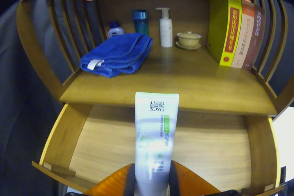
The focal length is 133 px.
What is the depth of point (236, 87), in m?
0.268
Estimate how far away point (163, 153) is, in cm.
11.8
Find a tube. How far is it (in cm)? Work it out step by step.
Location: (154, 140)
Opposite edges: (135, 147), (173, 149)
Apparent span = sqrt((173 - 135)**2 + (149 - 147)**2) = 38 px
True span ~ 3.6 cm
Depth = focal length * true span / apparent span = 133 * 3.6 / 38 = 12.6 cm
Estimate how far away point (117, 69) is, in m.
0.296
